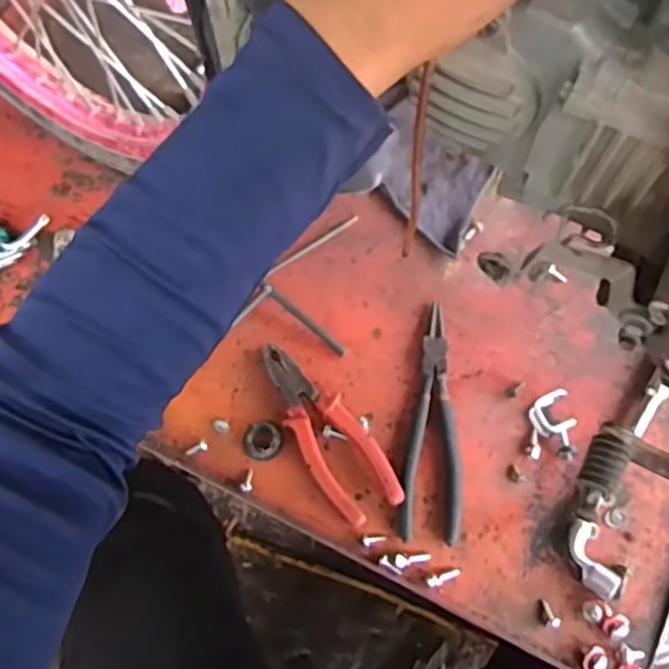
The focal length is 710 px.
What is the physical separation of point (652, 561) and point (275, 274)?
1.346ft

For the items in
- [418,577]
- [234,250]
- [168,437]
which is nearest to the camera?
[234,250]

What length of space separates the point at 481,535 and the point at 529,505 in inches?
1.87

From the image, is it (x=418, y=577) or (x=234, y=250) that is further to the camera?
(x=418, y=577)

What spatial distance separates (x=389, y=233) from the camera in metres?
0.711

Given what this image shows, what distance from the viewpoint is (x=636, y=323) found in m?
0.377

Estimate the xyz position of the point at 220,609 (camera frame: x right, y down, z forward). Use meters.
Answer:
(-0.113, 0.274, 0.708)

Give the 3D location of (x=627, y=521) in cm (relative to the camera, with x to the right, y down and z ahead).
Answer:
(24.2, 15.4, 58.6)

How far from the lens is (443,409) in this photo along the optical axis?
0.624m

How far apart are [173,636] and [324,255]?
398 mm

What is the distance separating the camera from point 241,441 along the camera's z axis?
62.4 centimetres

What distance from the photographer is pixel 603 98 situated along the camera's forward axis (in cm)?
31.8

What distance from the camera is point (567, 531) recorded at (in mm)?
582

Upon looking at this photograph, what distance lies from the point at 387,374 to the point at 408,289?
9.0 centimetres

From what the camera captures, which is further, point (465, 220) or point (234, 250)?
point (465, 220)

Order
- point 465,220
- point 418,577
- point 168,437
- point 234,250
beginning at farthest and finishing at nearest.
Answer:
point 465,220 → point 168,437 → point 418,577 → point 234,250

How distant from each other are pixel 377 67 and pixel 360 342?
0.401 meters

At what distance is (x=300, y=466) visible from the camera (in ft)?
2.018

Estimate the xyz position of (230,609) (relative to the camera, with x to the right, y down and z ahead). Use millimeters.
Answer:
(-104, 276, 714)

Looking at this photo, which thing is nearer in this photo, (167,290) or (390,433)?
(167,290)

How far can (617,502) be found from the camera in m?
0.595

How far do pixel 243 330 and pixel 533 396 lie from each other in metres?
0.272

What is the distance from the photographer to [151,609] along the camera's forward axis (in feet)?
2.298
